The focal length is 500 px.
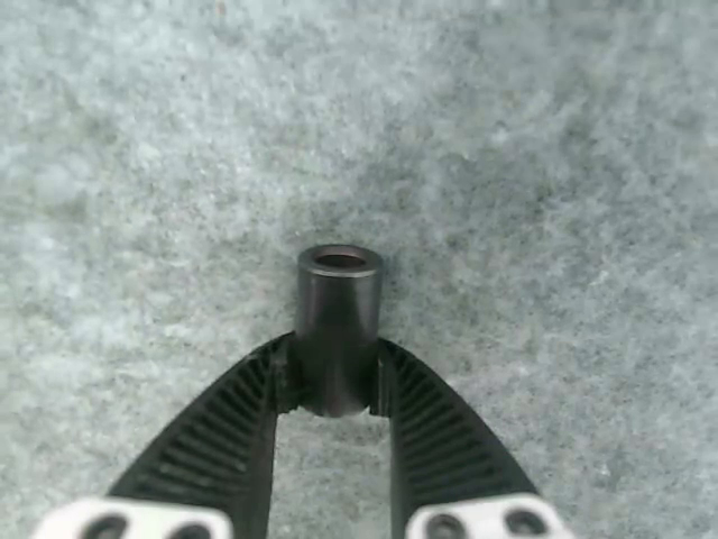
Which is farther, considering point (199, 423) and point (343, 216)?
point (343, 216)

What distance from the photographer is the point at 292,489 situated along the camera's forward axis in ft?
0.46

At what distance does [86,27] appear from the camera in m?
0.11

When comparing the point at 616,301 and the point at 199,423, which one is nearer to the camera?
the point at 199,423

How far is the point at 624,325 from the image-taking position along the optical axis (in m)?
0.13

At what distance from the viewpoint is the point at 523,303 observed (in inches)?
4.95

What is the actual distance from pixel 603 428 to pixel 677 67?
90mm

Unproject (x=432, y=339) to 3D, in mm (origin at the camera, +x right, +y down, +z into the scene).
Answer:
(16, 18, 128)

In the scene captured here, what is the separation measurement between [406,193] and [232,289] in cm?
4.8

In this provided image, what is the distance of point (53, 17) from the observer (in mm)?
109

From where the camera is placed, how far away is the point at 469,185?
0.12 metres

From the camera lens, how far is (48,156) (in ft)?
0.38

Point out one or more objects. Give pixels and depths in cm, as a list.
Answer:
- short dark cylindrical sleeve (339, 297): 10.5 cm

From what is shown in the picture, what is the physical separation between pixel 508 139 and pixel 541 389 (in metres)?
0.06

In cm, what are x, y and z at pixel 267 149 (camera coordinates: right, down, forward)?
(-2.4, -2.8, 11.6)

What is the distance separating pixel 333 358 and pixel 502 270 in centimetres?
4.6

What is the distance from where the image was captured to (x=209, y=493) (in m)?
0.08
